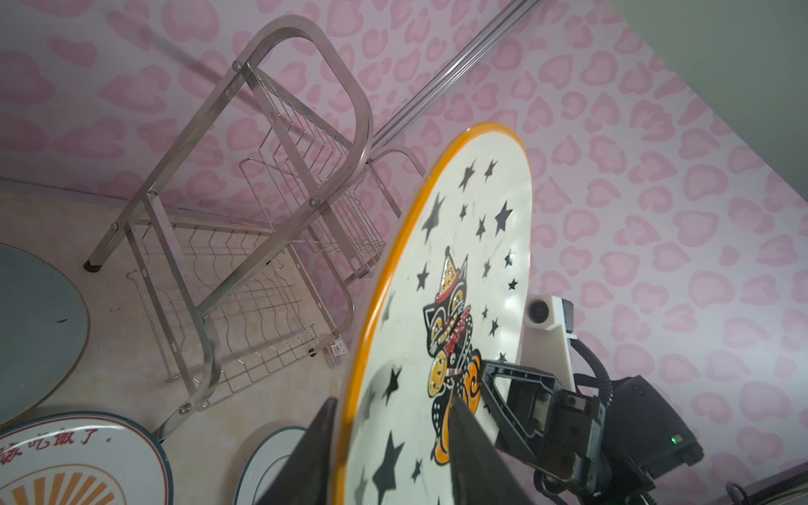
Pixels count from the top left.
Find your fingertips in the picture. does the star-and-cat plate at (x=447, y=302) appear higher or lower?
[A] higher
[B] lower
[A]
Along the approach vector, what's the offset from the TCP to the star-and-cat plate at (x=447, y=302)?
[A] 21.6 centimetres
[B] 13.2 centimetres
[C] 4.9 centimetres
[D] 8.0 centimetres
[C]
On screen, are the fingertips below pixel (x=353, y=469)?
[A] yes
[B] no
[B]
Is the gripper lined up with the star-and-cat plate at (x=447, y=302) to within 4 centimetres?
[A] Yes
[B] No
[A]
